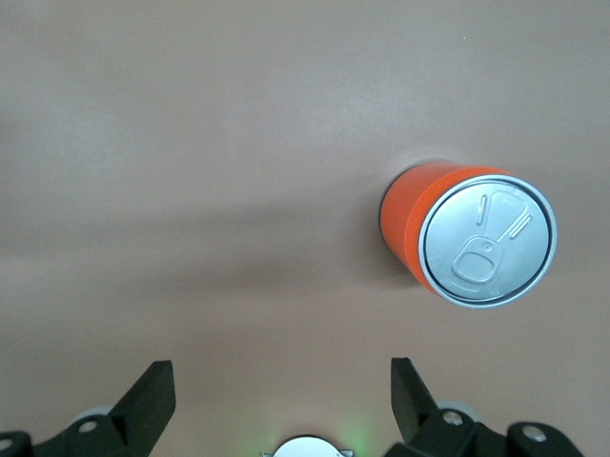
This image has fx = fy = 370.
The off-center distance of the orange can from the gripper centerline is 222 millimetres right.
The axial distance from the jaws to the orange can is 307 millimetres.
